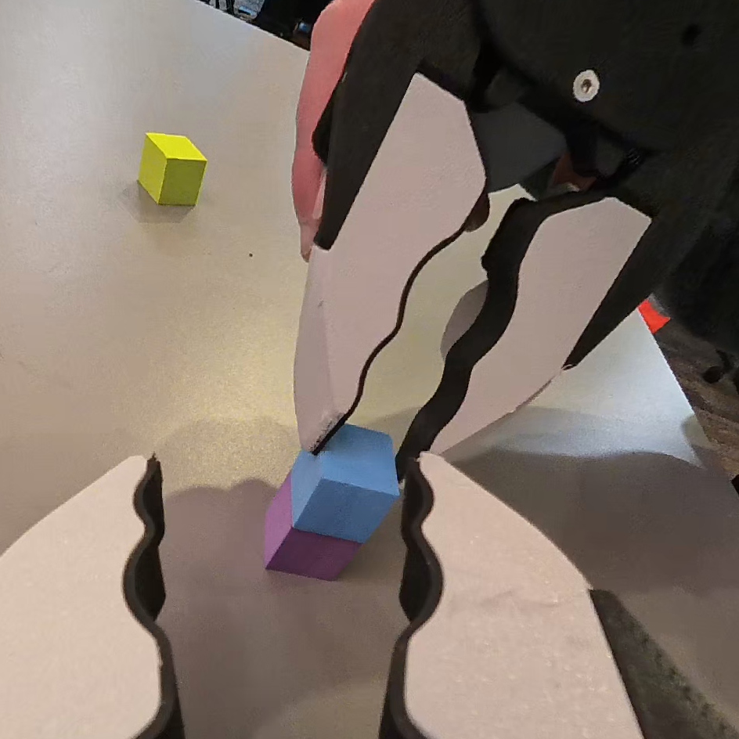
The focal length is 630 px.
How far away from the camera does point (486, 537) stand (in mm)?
100

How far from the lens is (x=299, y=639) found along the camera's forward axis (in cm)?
18.5

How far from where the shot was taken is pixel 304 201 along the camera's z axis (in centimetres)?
19.5

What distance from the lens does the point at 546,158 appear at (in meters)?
0.190

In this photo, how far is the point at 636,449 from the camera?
1.249ft

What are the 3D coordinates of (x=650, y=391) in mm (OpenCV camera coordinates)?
(180, 25, 451)

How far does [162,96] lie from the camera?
0.482 metres

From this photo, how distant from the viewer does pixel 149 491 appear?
10.8 centimetres

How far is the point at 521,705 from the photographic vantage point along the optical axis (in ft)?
0.226

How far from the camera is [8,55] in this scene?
42.4 cm
